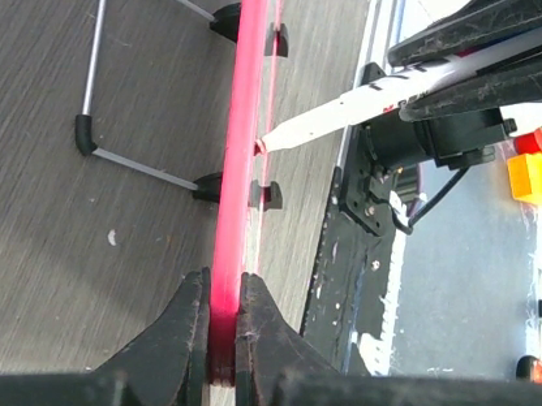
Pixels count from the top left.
- For pixel (357, 202) and pixel (487, 376), whose distance to the camera is larger?
(A) pixel (487, 376)
(B) pixel (357, 202)
- A
- For pixel (39, 180) and pixel (417, 289), whose distance to the camera is larger?
(A) pixel (417, 289)
(B) pixel (39, 180)
- A
- For pixel (457, 16) and pixel (476, 151), whose distance to the camera is larger?
(A) pixel (457, 16)
(B) pixel (476, 151)
- B
- Tell me the distance from the camera to pixel (413, 104).
(A) 7.0 inches
(B) 11.2 inches
- A
- Measure the straight-line distance from pixel (476, 151) to pixel (487, 376).
(A) 20.8 inches
(B) 13.6 inches
- B
